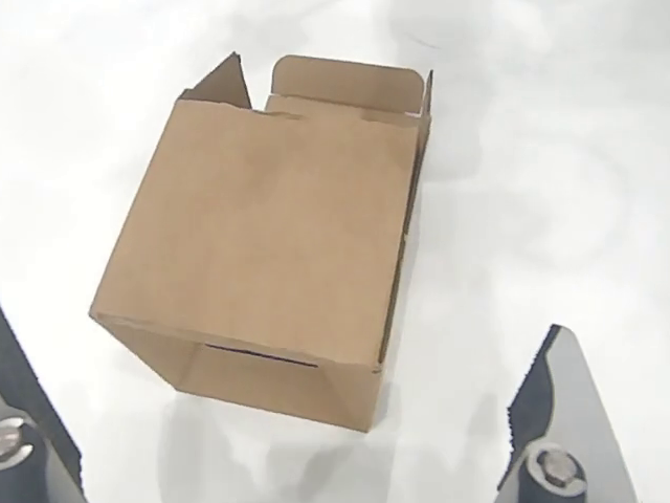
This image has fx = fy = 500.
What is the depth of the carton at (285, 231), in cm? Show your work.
Physical span ≈ 7.9 cm
Opposite edges: (132, 203), (405, 254)
Span in pixels = √((405 - 132)² + (254 - 203)²) = 278 px
Depth = focal length · physical span / span in pixels = 500 · 7.9 / 278 = 14.2 cm
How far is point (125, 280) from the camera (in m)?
0.14
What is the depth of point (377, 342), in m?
0.12
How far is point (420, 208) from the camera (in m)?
0.23
